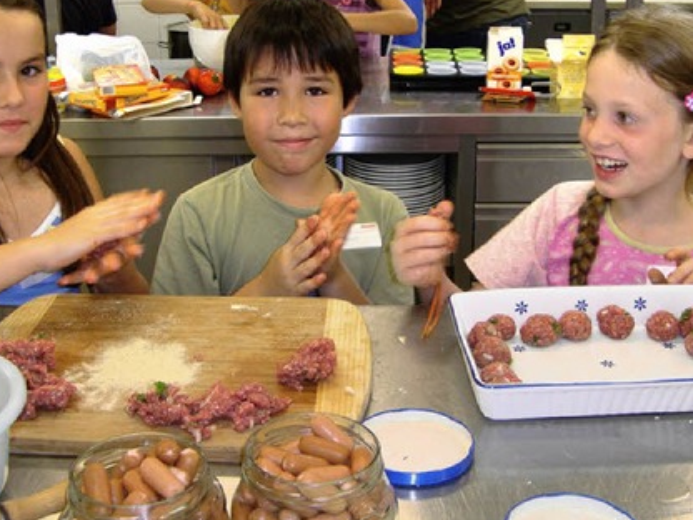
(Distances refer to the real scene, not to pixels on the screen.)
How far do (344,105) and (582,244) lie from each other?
1.64 feet

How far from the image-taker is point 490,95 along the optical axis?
276 cm

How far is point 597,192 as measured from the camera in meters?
1.71

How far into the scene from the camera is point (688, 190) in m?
1.69

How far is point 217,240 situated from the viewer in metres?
1.81

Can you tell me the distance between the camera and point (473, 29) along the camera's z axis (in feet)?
13.7

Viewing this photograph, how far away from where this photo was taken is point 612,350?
50.2 inches

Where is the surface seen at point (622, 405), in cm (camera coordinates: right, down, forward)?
(31, 17, 114)

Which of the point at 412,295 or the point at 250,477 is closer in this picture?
the point at 250,477

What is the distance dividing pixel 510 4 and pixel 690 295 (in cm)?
304

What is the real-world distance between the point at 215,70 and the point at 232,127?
0.32 metres

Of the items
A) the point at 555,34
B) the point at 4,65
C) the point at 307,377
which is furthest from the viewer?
the point at 555,34

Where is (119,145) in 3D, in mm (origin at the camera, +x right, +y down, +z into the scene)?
(-624, -313, 2695)

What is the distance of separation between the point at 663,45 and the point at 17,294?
1.13 meters

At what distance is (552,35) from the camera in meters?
4.90

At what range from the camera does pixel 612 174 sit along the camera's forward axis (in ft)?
5.26

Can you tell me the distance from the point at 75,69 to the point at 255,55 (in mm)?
1217

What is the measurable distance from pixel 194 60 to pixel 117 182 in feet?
2.12

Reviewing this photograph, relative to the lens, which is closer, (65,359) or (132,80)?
(65,359)

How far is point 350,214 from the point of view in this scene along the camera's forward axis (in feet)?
4.84

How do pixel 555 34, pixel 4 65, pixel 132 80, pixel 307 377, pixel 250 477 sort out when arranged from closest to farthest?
pixel 250 477, pixel 307 377, pixel 4 65, pixel 132 80, pixel 555 34

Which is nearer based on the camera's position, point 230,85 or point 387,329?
point 387,329

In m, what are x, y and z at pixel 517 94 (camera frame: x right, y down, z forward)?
(0.47, -0.46, 2.74)
